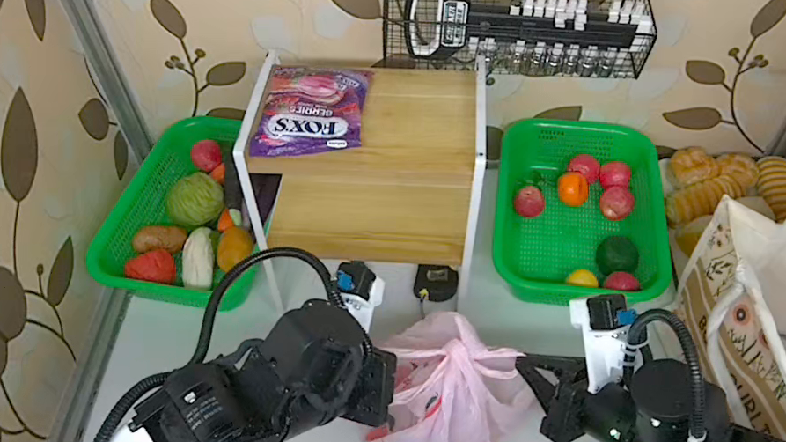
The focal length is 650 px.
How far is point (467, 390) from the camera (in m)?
0.68
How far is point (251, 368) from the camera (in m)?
0.51
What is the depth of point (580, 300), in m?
0.63
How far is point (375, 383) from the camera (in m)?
0.60
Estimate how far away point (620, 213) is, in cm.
110.3
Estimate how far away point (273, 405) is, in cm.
49.4
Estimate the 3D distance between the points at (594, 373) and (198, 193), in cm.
71.9
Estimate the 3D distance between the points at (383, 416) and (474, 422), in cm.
13.7
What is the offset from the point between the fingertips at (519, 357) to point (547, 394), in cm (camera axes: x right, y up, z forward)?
2.4, -3.2, -3.0
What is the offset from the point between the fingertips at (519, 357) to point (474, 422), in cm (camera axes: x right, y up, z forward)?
-5.0, -6.5, -1.7
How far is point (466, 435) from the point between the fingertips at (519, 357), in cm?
10.1
